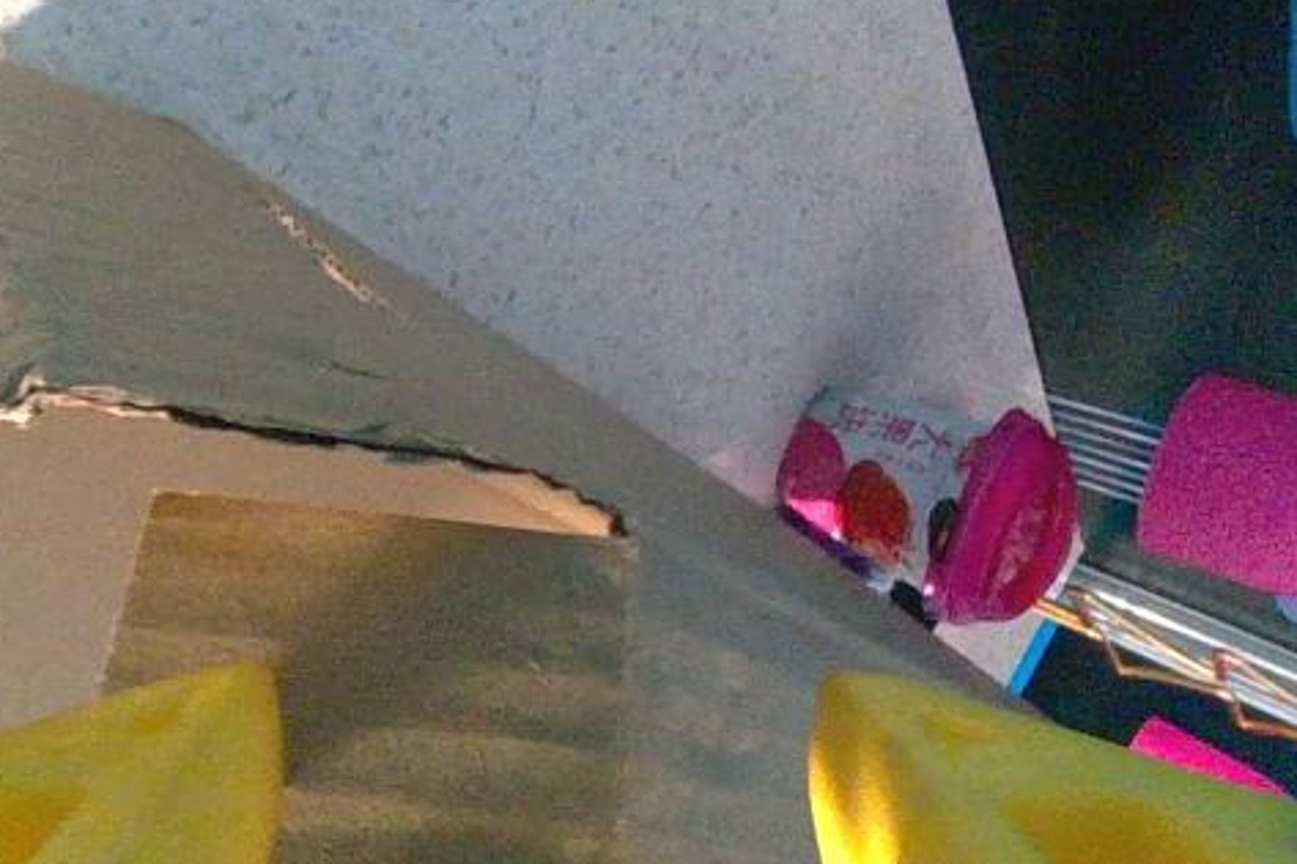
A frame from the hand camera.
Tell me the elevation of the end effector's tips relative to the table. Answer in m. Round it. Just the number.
0.21
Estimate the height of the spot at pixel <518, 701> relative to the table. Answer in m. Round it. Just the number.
0.21
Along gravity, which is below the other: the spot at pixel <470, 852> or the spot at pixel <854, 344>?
spot at pixel <854, 344>
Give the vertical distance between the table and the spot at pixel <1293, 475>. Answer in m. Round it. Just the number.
0.19
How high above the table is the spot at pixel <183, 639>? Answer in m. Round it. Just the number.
0.18
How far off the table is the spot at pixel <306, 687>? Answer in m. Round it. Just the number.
0.19
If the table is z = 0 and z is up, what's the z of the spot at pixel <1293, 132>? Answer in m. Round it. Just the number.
0.14
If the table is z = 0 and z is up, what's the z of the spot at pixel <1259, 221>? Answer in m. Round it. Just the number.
0.13
